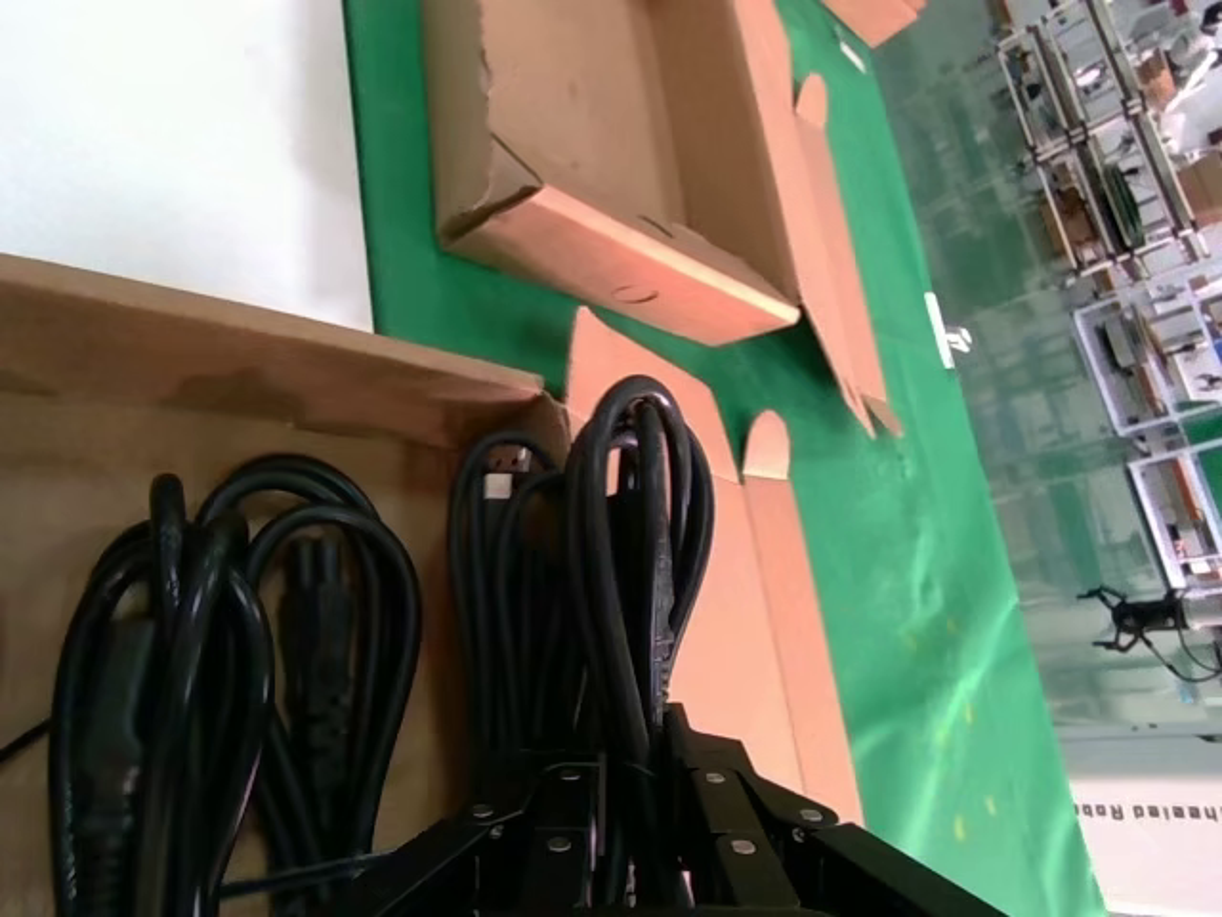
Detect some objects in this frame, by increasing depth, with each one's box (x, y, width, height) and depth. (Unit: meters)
- open cardboard box: [0, 256, 861, 657]; 0.179 m
- white board: [0, 0, 372, 329]; 0.230 m
- open cardboard box: [422, 0, 475, 432]; 0.409 m
- metal shelf rack: [1073, 267, 149, 329]; 4.181 m
- metal shelf rack: [997, 0, 212, 283]; 4.408 m

